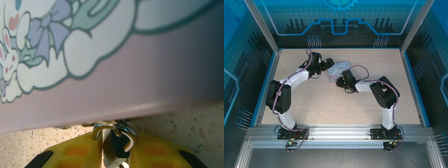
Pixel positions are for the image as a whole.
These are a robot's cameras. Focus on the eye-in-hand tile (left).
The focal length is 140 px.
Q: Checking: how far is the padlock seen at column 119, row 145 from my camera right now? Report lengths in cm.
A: I'd estimate 7.4cm.
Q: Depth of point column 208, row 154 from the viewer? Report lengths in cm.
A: Close to 7.4cm.
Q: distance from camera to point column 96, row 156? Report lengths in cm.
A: Approximately 6.2cm.
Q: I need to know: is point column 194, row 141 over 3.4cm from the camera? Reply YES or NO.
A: YES
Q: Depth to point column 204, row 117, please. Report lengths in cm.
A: It's roughly 7.6cm from the lens.
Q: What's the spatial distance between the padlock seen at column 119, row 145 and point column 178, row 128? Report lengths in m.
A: Close to 0.038m.
